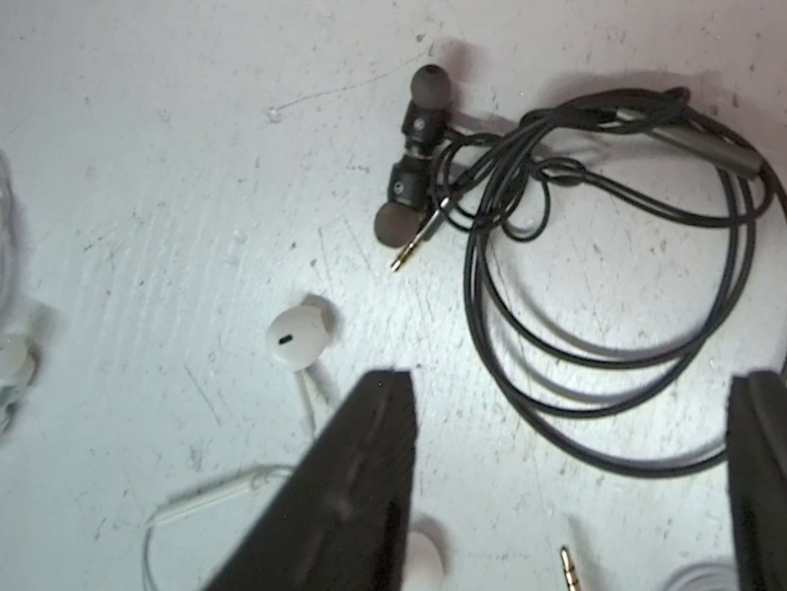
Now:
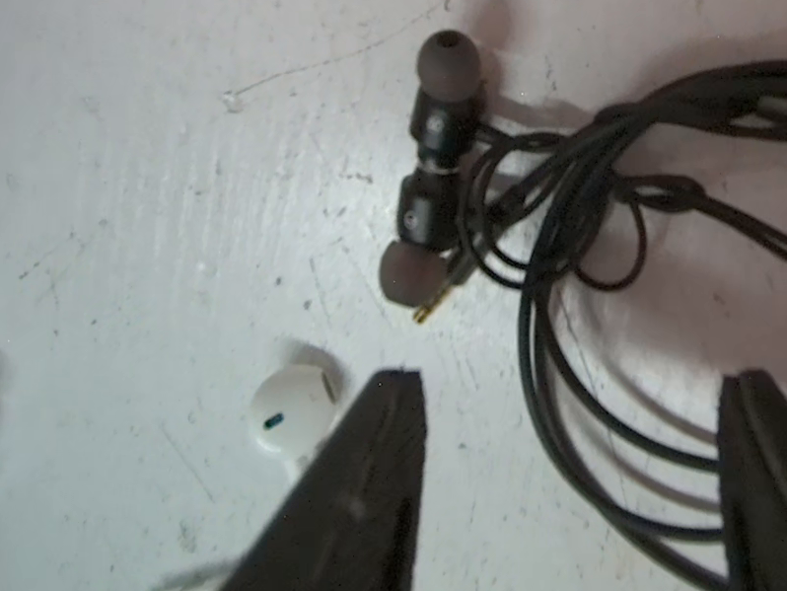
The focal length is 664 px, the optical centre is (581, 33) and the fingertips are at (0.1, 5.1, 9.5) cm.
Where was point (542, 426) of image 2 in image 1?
[477, 343]
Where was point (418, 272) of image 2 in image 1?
[402, 223]
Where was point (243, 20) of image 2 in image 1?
[288, 58]
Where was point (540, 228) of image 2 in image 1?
[483, 195]
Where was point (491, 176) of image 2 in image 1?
[450, 163]
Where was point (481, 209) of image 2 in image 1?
[445, 184]
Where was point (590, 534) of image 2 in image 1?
[506, 426]
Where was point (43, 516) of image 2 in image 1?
[71, 451]
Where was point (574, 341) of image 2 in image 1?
[501, 280]
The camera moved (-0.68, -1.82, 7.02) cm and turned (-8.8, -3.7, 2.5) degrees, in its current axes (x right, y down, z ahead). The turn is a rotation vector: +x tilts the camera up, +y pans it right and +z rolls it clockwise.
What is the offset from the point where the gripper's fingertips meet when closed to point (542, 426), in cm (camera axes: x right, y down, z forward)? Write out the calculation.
In image 1: (477, 343)
Lens distortion: small
Without the rotation = (477, 343) rotated by (8.8, 3.7, -2.5) degrees = (536, 228)
Parallax in y = 228 − 426 = -198 px
Pixels from centre = 228 − 33 = 195 px
Depth = (focal length × move down − pixels from centre × move ahead) ÷ parallax = (664 × (-1.82) − 195 × 7.02) ÷ (-198) = (-1208.48 − 1368.9) ÷ (-198) = -2577.38 ÷ (-198) = 13.0 cm
Right of the camera ≈ -0.7 cm
Down from the camera ≈ 7.2 cm
From the fingertips = (right, down, depth) − fingertips = (-0.7, 7.2, 13.0) − (0.1, 5.1, 9.5) = (-0.8, 2.1, 3.5) cm
Would closing now pinch that exact spot? no
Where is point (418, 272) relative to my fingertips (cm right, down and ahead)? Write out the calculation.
In image 1: (402, 223)
Lens distortion: small
Without the rotation = (402, 223) rotated by (8.8, 3.7, -2.5) degrees = (458, 121)
Parallax in y = 121 − 272 = -151 px
Pixels from centre = 121 − 33 = 88 px
Depth = (focal length × move down − pixels from centre × move ahead) ÷ parallax = (664 × (-1.82) − 88 × 7.02) ÷ (-151) = (-1208.48 − 617.76) ÷ (-151) = -1826.24 ÷ (-151) = 12.1 cm
Right of the camera ≈ -3.0 cm
Down from the camera ≈ 4.1 cm
From the fingertips = (right, down, depth) − fingertips = (-3.0, 4.1, 12.1) − (0.1, 5.1, 9.5) = (-3.1, -1.0, 2.6) cm
Would closing now pinch that exact spot? no
